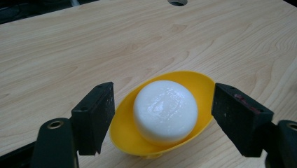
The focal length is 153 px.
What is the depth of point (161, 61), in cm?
26.2
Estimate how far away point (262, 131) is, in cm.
6.8
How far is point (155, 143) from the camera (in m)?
0.14
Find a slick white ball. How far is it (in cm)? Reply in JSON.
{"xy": [165, 111], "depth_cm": 14.4}
